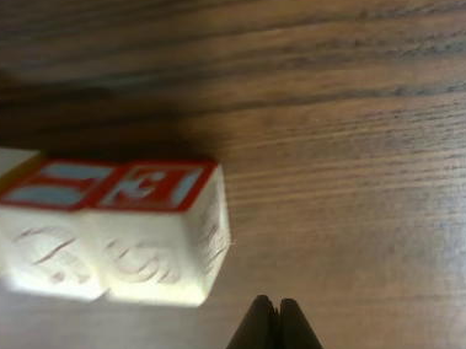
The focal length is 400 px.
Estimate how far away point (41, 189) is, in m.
0.113
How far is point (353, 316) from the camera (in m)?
0.144
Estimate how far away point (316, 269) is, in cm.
13.6
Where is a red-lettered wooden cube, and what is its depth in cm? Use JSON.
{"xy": [157, 215], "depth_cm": 9.8}
